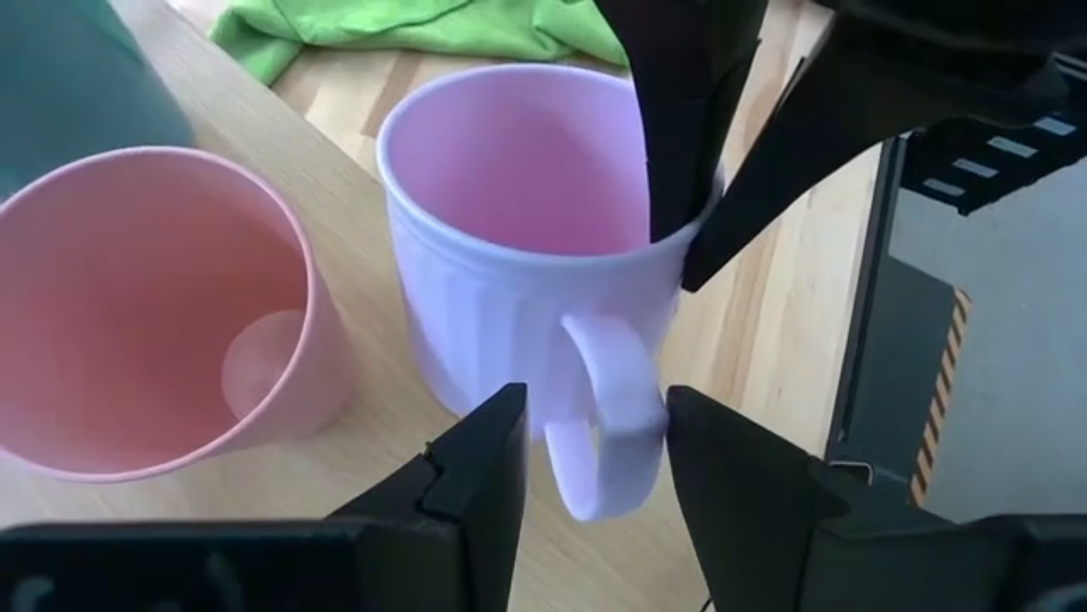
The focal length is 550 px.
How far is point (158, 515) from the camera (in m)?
0.211
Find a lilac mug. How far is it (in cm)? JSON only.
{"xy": [508, 255], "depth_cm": 10.3}
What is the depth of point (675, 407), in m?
0.098
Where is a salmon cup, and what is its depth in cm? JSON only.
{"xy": [145, 306], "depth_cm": 16.7}
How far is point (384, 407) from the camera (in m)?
0.231
